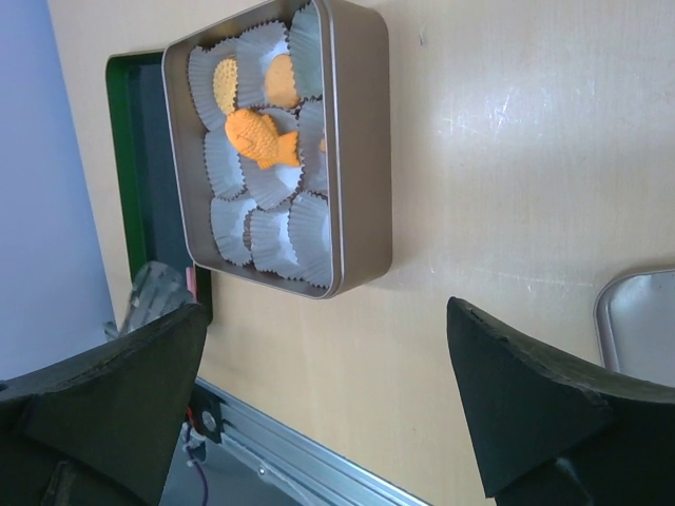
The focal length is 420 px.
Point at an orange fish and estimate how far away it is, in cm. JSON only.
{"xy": [251, 132], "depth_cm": 30.9}
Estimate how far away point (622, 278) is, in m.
0.196
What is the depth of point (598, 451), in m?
0.062
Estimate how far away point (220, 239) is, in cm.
38.5
